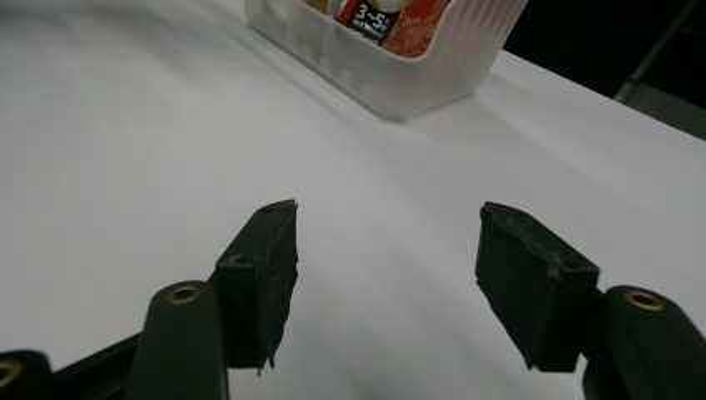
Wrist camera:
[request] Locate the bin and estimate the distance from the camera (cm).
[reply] <417, 75>, 24.4 centimeters
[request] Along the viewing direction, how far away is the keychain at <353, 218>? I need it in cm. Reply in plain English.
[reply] This image doesn't seem to have a keychain in it.
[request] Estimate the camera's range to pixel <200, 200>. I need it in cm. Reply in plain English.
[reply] 19.1 centimeters from the camera.
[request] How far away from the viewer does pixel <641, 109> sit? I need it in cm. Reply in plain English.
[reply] Maybe 138.2 centimeters.
